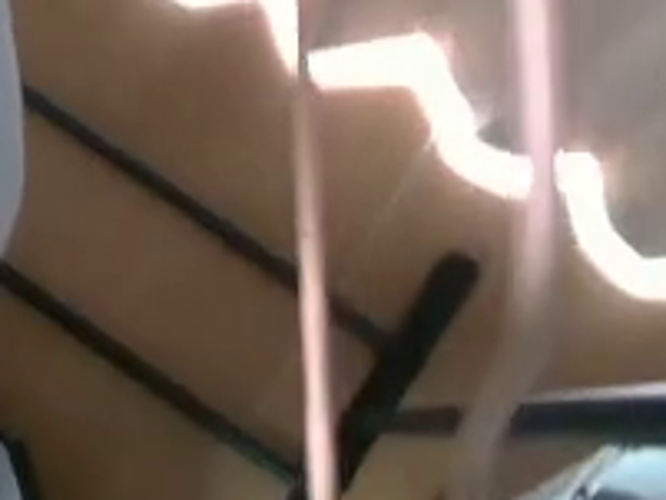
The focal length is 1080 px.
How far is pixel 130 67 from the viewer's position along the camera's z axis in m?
1.028

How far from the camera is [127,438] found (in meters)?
0.998

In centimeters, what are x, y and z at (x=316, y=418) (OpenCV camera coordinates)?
(-1.6, 15.6, 102.0)

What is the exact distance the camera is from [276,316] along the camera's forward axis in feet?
3.363

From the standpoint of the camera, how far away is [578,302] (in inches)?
41.87

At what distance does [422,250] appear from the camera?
41.27 inches

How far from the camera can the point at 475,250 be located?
3.461ft

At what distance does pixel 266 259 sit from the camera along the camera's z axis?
102.8 centimetres

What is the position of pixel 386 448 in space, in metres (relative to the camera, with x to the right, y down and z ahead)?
(0.048, 0.183, 1.024)

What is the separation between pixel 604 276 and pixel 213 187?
38.6 cm

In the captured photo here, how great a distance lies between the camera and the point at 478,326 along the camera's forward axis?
3.435 feet

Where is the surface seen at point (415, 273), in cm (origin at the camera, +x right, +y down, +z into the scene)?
(7.8, 2.1, 104.6)

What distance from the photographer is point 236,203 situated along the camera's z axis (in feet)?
3.377

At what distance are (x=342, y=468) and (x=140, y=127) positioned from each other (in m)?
0.372

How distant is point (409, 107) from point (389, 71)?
4.1cm

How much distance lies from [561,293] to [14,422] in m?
0.529

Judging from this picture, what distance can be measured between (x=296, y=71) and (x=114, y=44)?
18.0 cm
